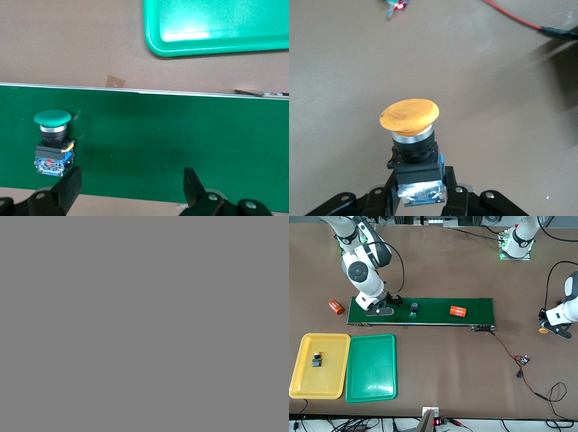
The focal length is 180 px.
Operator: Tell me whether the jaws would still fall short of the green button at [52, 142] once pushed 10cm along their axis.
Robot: No
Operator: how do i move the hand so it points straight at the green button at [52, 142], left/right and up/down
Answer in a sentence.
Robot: Correction is 9.9cm to the left and 1.5cm up.
